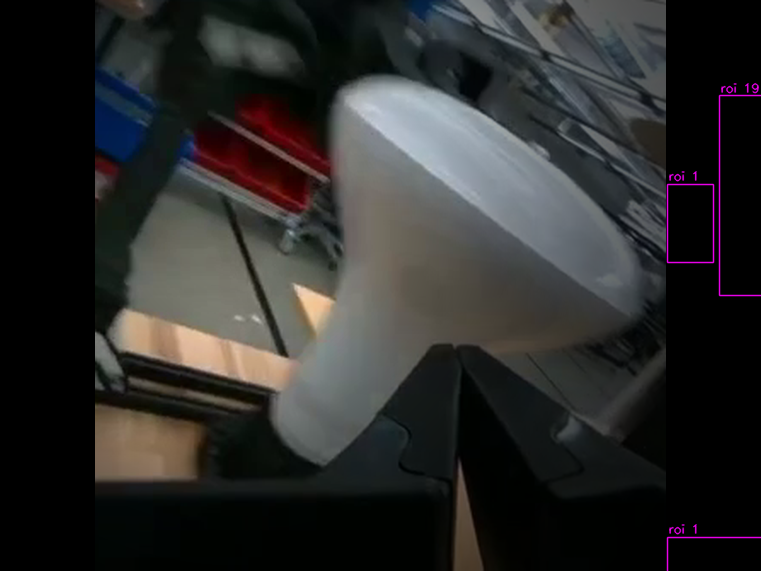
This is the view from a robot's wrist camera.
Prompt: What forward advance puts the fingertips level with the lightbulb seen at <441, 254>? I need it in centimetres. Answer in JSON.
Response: {"value_cm": 2.3}

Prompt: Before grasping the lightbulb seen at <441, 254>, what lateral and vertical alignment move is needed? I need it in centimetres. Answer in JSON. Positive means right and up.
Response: {"right_cm": -0.1, "up_cm": 1.4}

